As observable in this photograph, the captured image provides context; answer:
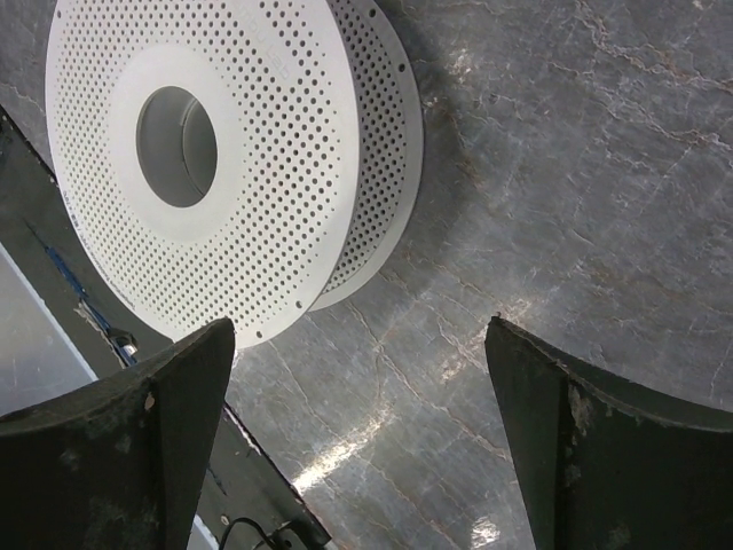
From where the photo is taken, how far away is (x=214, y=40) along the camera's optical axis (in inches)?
7.10

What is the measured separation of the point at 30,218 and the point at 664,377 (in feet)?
1.592

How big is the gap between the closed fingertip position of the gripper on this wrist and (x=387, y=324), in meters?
0.104

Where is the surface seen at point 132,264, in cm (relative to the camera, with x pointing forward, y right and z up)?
(24.0, -12.5, 0.6)

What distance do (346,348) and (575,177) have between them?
15.4 cm

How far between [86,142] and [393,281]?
0.178m

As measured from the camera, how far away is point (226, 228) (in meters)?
0.202

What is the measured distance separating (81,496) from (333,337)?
8.05 inches

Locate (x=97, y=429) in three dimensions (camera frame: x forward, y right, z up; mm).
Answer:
(74, -44, -26)

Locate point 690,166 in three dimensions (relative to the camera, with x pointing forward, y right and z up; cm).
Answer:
(17.1, 12.6, 4.2)

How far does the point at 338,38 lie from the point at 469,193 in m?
0.093

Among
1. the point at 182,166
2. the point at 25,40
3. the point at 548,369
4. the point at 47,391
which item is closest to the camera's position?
the point at 548,369

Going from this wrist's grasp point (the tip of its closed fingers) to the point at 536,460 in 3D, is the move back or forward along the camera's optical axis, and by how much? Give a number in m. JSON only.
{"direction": "back", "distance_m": 0.040}

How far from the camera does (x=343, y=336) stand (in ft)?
0.881

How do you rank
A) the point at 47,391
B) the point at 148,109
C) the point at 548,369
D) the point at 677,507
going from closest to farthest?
the point at 677,507, the point at 548,369, the point at 148,109, the point at 47,391

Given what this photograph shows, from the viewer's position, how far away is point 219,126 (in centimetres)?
19.0

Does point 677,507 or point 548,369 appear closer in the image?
point 677,507

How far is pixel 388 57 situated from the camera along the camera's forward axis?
214mm

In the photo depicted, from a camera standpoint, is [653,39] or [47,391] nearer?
[653,39]

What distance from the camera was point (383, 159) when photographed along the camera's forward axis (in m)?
0.227

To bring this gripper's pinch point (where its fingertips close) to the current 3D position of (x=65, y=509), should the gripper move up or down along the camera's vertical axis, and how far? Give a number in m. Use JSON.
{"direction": "down", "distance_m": 0.017}

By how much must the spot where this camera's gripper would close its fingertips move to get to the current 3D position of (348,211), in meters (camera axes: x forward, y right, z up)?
(0.020, -0.004, 0.042)

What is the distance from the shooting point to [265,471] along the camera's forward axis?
33.0 cm

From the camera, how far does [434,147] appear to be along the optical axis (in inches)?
8.51

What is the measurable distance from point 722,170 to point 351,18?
17.4cm

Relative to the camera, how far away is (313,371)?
28.6 cm

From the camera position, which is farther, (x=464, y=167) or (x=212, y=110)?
(x=464, y=167)
